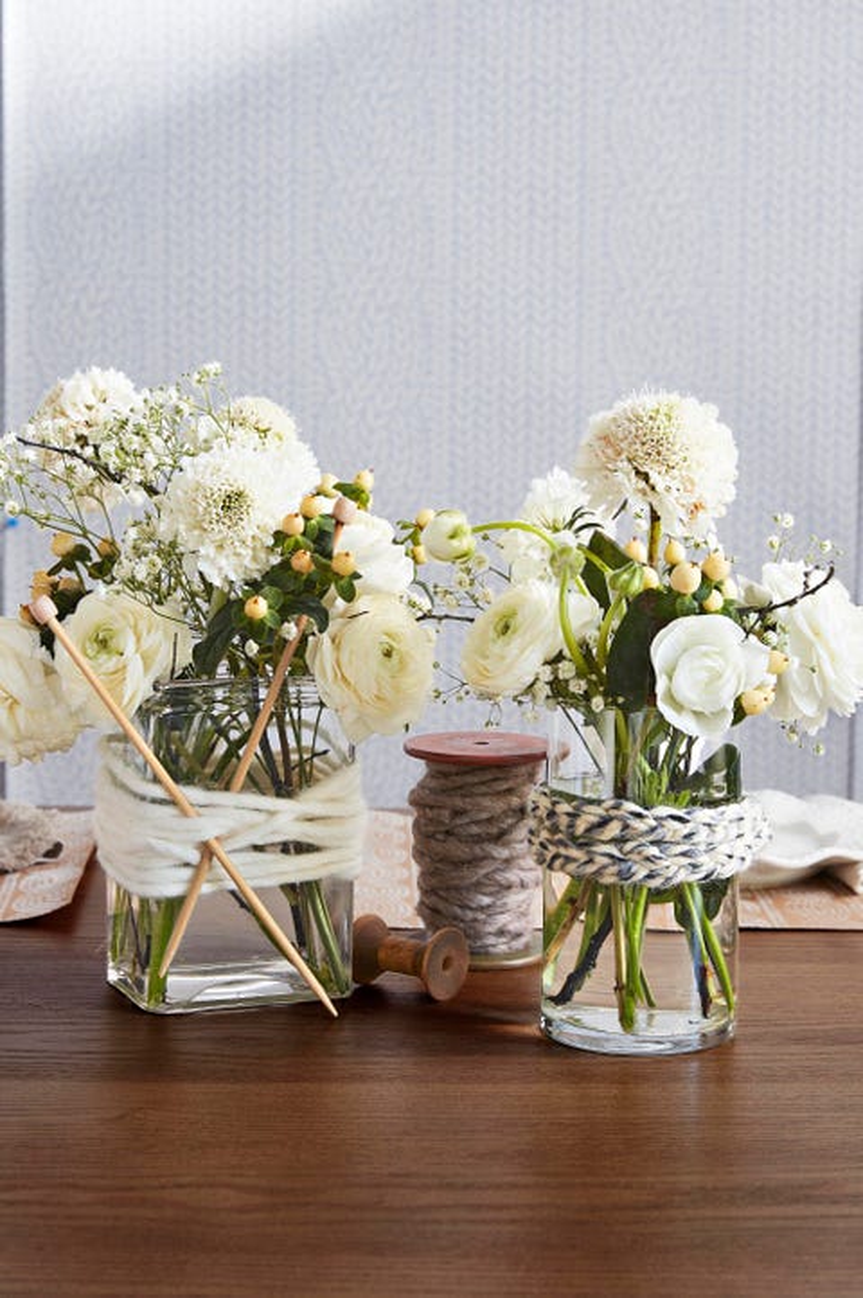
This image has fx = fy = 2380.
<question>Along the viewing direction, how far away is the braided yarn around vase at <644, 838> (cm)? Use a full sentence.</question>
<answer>The braided yarn around vase at <644, 838> has a depth from the camera of 101.5cm.</answer>
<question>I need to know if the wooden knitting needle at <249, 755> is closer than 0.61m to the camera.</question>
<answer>No</answer>
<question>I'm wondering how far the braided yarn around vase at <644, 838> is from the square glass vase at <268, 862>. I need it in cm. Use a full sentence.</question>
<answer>Measured point to point, the square glass vase at <268, 862> and the braided yarn around vase at <644, 838> are 17.3cm apart.</answer>
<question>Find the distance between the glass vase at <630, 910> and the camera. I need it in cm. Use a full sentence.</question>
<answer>Measured from the camera, the glass vase at <630, 910> is 102.9cm away.</answer>
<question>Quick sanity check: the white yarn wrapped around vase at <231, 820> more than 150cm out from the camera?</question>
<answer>No</answer>
